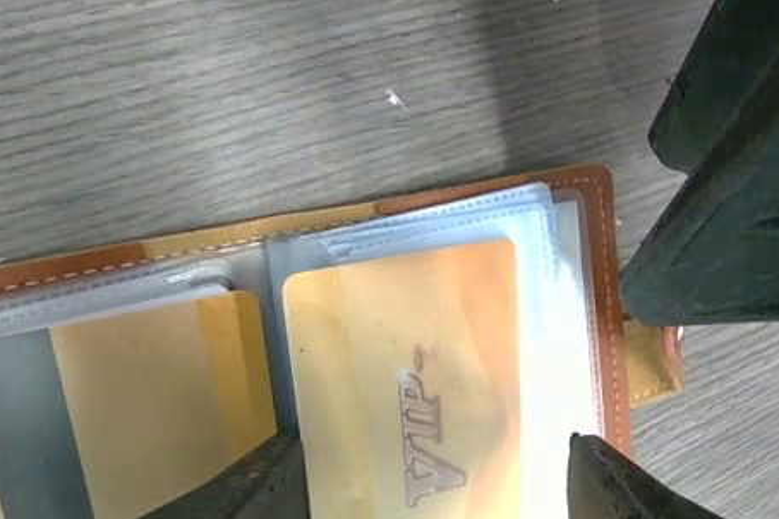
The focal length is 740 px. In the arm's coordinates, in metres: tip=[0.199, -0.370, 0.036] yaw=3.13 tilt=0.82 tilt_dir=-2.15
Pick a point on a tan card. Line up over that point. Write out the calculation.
Tan card: at (404, 320)
Where the gripper would land: (438, 447)
Gap right in the image ≈ -0.008 m
Gap up in the image ≈ 0.027 m
Image right, in the arm's axes = (cos(yaw), sin(yaw)) = (cos(3.13), sin(3.13)) = (-1.000, 0.012)
Image up, in the arm's axes = (-sin(yaw), cos(yaw)) = (-0.012, -1.000)
Move = gap right × image right + gap up × image up = -0.008 × (-1.000, 0.012) + 0.027 × (-0.012, -1.000) = (0.008, -0.027) m
Goal = tip + move = (0.199, -0.370) + (0.008, -0.027) = (0.207, -0.397) m
Length of the move = √(0.008² + (-0.027)²) = 0.028 m
Lined up to begin with (within 0.02 m)? 0.028 ≥ 0.02, so no
